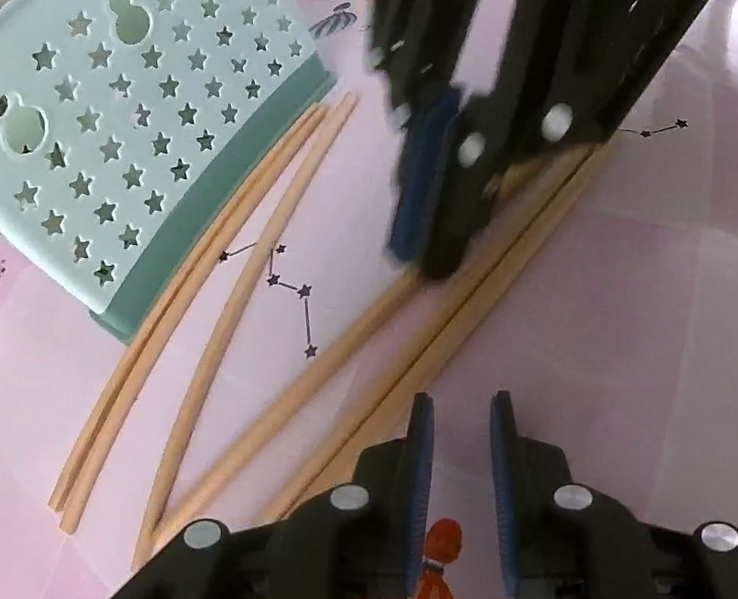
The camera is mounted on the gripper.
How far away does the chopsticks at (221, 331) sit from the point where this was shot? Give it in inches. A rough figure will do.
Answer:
~7 inches
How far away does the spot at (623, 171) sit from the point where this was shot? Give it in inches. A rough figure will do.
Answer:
~6 inches
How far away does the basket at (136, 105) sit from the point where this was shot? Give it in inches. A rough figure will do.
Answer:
~7 inches
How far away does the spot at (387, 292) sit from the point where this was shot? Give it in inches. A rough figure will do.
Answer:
~7 inches
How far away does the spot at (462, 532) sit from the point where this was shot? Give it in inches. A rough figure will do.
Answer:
~5 inches
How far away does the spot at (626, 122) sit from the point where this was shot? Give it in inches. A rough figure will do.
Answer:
~7 inches
